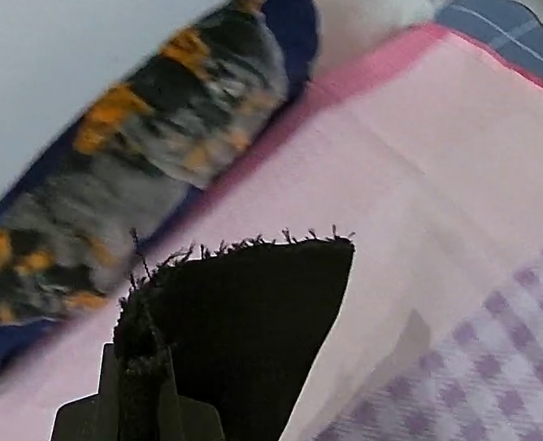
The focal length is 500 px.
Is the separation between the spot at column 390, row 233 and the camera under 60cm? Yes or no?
yes

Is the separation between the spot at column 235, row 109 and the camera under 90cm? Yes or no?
yes

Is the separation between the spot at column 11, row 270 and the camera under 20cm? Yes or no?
no

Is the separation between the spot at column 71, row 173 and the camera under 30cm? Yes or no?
no

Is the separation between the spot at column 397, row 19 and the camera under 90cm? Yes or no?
yes

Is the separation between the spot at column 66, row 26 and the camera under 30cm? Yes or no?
no

